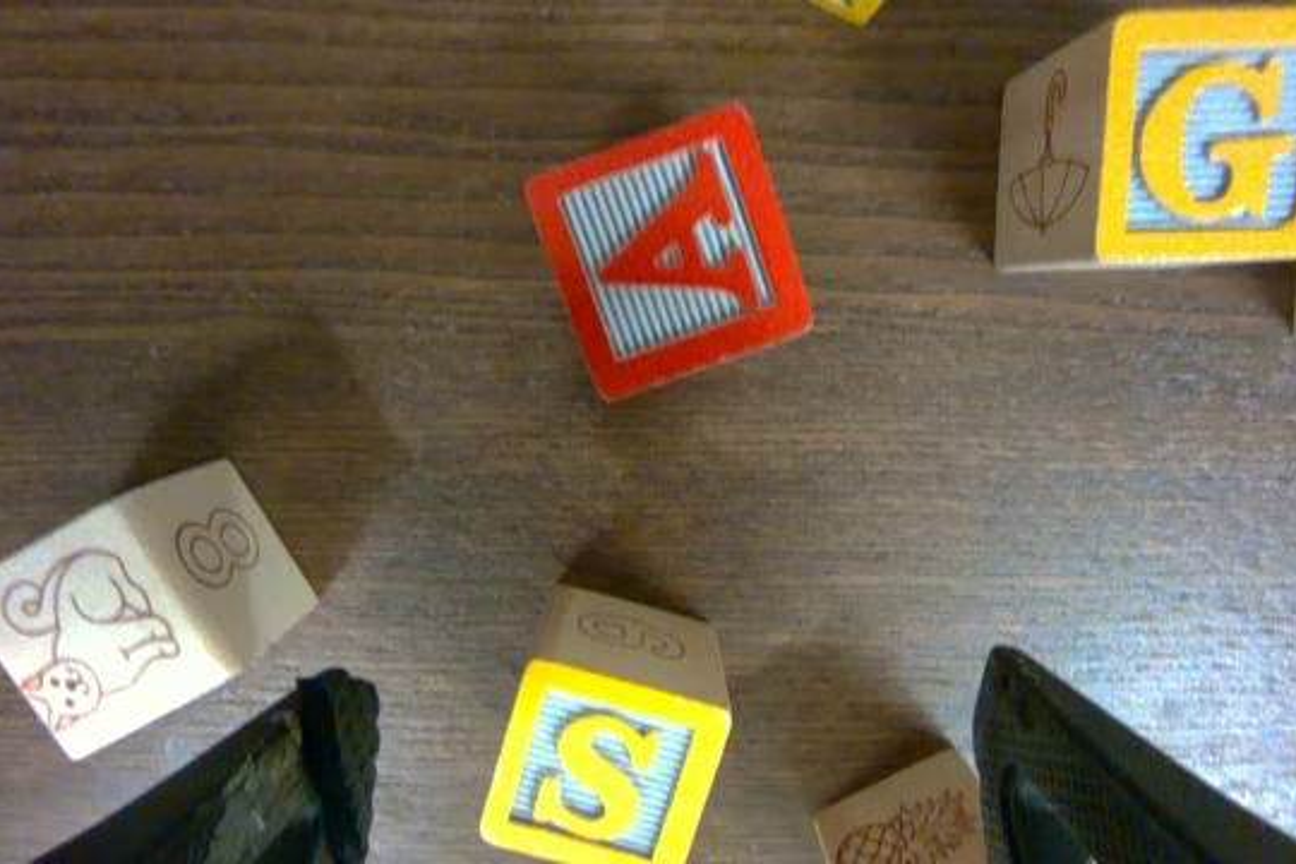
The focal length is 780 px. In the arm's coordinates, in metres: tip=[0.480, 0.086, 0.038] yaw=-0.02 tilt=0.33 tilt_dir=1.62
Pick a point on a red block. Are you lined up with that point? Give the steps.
Red block: at (661, 226)
Where the gripper would land: (647, 613)
Offset right in the image ≈ 0.001 m
Offset up in the image ≈ 0.059 m
Image right, in the arm's axes = (cos(yaw), sin(yaw)) = (cos(-0.02), sin(-0.02)) = (1.000, -0.020)
Image up, in the arm's axes = (-sin(yaw), cos(yaw)) = (0.020, 1.000)
Move = offset right × image right + offset up × image up = 0.001 × (1.000, -0.020) + 0.059 × (0.020, 1.000) = (0.002, 0.059) m
New position = tip + move = (0.480, 0.086) + (0.002, 0.059) = (0.482, 0.145) m
Distance to move = √(0.002² + 0.059²) = 0.059 m
Lined up (within 0.02 m)? 0.059 ≥ 0.02, so no
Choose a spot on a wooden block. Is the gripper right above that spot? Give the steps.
Wooden block: at (133, 608)
Where the gripper would land: (647, 613)
Offset right in the image ≈ -0.074 m
Offset up in the image ≈ 0.006 m
Image right, in the arm's axes = (cos(yaw), sin(yaw)) = (cos(-0.02), sin(-0.02)) = (1.000, -0.020)
Image up, in the arm's axes = (-sin(yaw), cos(yaw)) = (0.020, 1.000)
Move = offset right × image right + offset up × image up = -0.074 × (1.000, -0.020) + 0.006 × (0.020, 1.000) = (-0.074, 0.007) m
New position = tip + move = (0.480, 0.086) + (-0.074, 0.007) = (0.406, 0.093) m
Distance to move = √((-0.074)² + 0.007²) = 0.074 m
Lined up (within 0.02 m)? 0.074 ≥ 0.02, so no
